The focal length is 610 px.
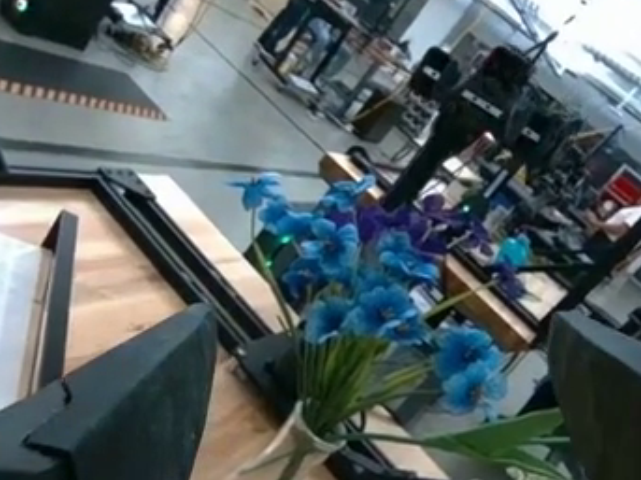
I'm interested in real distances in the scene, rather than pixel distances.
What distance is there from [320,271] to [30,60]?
333.8cm

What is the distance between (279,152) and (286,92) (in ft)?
3.770

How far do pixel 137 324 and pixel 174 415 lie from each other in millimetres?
587

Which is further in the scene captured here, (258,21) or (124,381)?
(258,21)

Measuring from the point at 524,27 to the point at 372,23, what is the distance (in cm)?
123.0

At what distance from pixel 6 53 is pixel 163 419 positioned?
3.504m

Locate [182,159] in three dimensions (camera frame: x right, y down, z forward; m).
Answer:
(-0.770, -0.448, 3.388)

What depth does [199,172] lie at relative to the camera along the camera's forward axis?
11.118 ft

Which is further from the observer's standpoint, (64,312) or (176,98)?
(176,98)

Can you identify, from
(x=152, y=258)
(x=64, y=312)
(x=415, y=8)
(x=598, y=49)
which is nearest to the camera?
(x=64, y=312)

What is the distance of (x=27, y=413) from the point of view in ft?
0.219

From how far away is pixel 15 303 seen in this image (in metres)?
0.352

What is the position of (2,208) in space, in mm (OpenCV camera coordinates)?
(-344, -35, 659)

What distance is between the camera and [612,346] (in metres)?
0.088

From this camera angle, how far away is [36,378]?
30.8 cm

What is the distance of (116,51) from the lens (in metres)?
4.094

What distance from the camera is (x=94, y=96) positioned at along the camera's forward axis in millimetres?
3327

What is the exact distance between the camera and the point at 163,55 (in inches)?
182.06

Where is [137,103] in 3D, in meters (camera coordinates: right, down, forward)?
(-1.088, -0.812, 3.611)

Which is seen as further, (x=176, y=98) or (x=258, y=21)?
(x=258, y=21)

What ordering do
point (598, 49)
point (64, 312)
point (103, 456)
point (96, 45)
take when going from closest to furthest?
point (103, 456), point (64, 312), point (96, 45), point (598, 49)

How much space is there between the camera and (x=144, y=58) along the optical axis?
4356 millimetres

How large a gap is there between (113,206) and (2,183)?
136 mm
